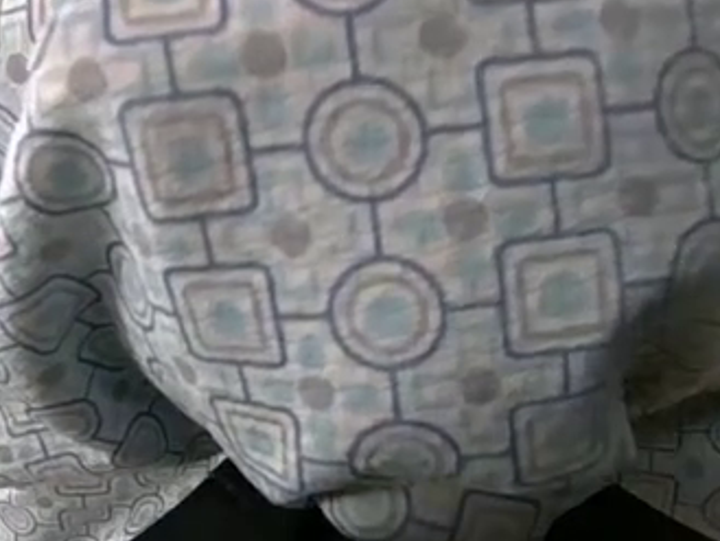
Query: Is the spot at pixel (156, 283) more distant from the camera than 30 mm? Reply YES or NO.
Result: YES.
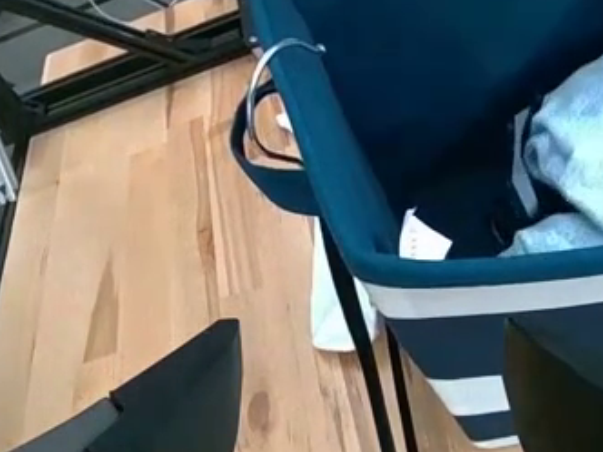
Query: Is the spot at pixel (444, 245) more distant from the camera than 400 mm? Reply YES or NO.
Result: NO.
